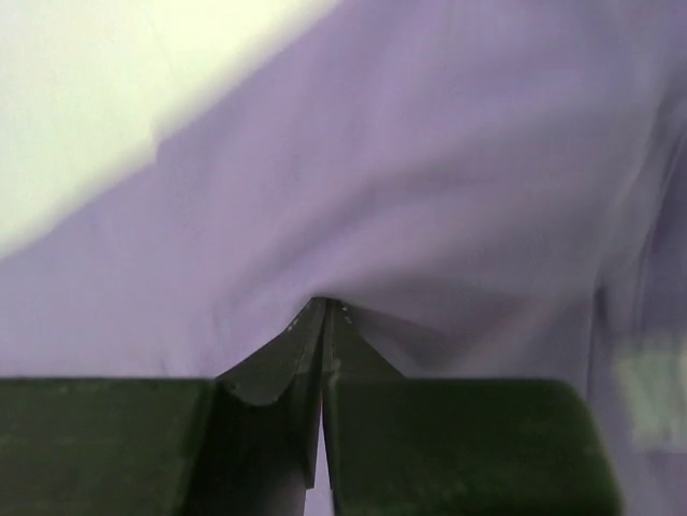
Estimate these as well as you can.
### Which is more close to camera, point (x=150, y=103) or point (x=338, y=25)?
Looks like point (x=338, y=25).

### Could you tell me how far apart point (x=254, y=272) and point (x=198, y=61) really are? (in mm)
Looks like 79 mm.

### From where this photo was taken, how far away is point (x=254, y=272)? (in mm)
Approximately 166 mm.

